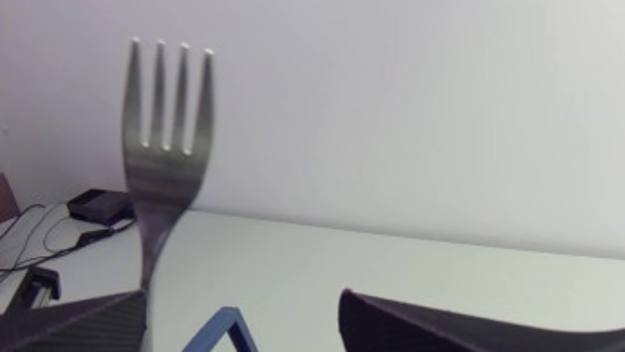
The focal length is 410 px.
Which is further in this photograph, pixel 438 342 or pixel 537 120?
pixel 537 120

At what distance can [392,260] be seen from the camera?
0.711 metres

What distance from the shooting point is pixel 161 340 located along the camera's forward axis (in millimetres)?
596

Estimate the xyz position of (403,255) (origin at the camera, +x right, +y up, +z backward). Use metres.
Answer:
(0.167, -0.140, -0.720)

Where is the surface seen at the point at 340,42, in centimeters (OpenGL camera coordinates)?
(5.3, 23.2, -69.2)

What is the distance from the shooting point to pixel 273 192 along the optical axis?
0.909m

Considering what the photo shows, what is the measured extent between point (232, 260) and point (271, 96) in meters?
0.338

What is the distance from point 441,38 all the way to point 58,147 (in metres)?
1.366

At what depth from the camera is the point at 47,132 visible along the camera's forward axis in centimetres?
134.1

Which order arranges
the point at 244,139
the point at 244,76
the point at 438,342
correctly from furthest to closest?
the point at 244,139 > the point at 244,76 > the point at 438,342

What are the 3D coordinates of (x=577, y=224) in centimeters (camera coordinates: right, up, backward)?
(46.8, -7.7, -60.9)

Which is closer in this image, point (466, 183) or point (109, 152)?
point (466, 183)

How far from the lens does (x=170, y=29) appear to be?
33.43 inches

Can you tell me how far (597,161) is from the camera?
554mm

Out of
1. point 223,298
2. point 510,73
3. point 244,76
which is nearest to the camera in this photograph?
point 510,73

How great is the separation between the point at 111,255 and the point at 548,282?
0.927 meters

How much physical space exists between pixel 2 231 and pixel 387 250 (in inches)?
52.11

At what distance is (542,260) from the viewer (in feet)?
2.031

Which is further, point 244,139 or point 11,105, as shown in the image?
point 11,105

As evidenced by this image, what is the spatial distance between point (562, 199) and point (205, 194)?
2.697 ft

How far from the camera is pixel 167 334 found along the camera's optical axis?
1.986 feet

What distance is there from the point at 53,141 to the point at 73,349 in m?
1.594

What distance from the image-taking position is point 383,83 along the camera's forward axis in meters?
0.687
